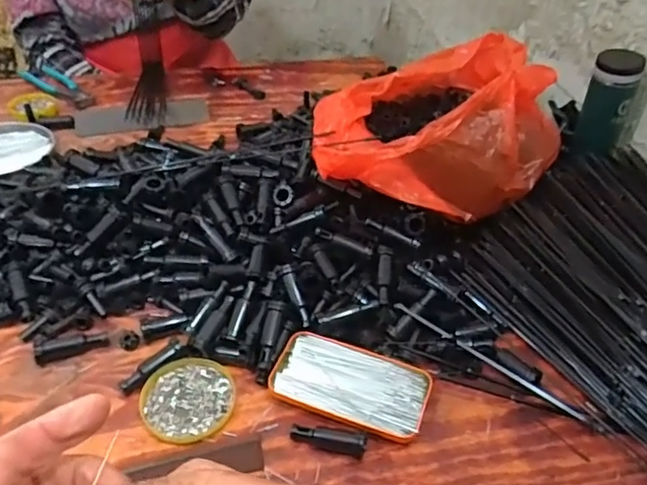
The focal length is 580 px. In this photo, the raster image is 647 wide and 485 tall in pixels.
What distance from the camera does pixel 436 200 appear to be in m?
0.668

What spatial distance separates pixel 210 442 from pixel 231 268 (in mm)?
180

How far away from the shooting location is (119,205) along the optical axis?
662 millimetres

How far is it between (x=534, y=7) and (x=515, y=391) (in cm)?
74.9

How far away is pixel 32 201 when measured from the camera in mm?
700

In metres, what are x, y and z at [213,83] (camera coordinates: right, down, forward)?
(-0.195, -0.282, 1.046)

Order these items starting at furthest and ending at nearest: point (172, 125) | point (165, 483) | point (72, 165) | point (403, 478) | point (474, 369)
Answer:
point (172, 125)
point (72, 165)
point (474, 369)
point (403, 478)
point (165, 483)

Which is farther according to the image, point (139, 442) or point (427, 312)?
point (427, 312)

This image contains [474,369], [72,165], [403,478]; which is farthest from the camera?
[72,165]

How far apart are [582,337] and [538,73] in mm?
316

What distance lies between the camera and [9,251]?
652 mm

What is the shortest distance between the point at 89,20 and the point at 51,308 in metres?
0.813

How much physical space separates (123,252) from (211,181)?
0.130 meters

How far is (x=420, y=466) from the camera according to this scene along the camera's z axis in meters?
0.503

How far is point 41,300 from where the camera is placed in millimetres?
619

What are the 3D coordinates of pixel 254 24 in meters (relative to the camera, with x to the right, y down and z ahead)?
(-0.226, -0.711, 1.917)

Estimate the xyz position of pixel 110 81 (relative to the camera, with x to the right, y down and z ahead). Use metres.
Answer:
(-0.371, -0.281, 1.037)

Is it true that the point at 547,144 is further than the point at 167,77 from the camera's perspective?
No

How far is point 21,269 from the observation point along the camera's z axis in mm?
633

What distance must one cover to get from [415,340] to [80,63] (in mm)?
988

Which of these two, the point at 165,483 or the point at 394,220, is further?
the point at 394,220

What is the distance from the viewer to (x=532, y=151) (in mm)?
705

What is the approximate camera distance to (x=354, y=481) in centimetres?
50.0
